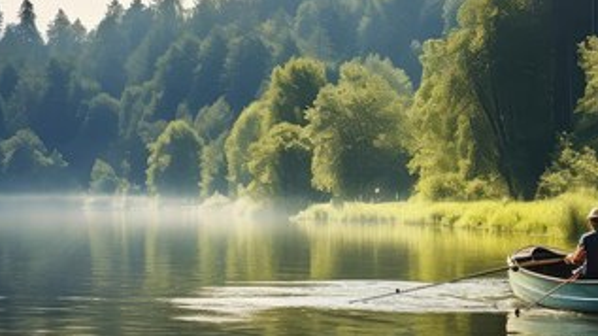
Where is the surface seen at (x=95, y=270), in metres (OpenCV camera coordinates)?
(-6.87, 3.48, 47.15)

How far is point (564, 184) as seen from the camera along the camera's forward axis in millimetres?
77101

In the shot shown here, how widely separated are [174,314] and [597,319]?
30.4 feet

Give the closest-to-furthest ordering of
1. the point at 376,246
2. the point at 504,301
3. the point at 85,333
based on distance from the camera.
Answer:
1. the point at 85,333
2. the point at 504,301
3. the point at 376,246

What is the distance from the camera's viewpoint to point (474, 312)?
31.1 m

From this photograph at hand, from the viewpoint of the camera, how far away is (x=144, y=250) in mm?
61853

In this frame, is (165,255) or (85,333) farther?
(165,255)

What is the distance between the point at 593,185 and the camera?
74691 millimetres

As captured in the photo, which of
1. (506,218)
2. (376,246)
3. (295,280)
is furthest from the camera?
(506,218)

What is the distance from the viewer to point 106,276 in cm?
4411

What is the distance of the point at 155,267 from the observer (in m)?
48.8

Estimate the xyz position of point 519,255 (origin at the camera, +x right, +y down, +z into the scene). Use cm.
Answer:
(558, 223, 3445)

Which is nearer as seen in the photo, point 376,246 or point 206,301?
point 206,301

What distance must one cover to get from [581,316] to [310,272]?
15495 mm

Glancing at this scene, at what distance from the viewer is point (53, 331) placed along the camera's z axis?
27.7 metres

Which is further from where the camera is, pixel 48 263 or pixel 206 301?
pixel 48 263

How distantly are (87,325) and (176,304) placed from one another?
4.49 metres

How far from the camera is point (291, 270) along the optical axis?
44.7 metres

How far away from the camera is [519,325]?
28.1m

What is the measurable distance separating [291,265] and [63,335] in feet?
69.8

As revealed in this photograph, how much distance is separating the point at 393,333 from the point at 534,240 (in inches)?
1363

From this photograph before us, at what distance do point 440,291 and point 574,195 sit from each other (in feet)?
94.6

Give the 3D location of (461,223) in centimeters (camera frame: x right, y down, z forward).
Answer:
(930, 320, 7826)
